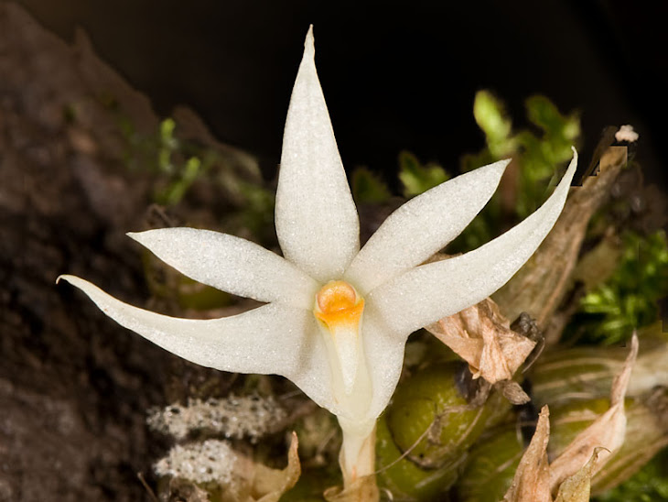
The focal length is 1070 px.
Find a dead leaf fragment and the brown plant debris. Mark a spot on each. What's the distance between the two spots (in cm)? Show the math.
Dead leaf fragment: pixel (597, 431), depth ≈ 6.7 cm
Brown plant debris: pixel (486, 343), depth ≈ 6.4 cm
Gap in the image plane ≈ 0.9 cm
Depth gap = 6.7 - 6.4 = 0.3 cm
Total distance = √(gap in the image plane² + depth gap²) = √(0.9² + 0.3²) = 0.9 cm
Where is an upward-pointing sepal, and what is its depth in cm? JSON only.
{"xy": [314, 184], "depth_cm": 6.2}
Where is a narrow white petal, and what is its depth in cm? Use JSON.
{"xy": [234, 339], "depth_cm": 6.1}
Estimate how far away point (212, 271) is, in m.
0.06
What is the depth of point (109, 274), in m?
0.09
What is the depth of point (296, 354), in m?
0.06
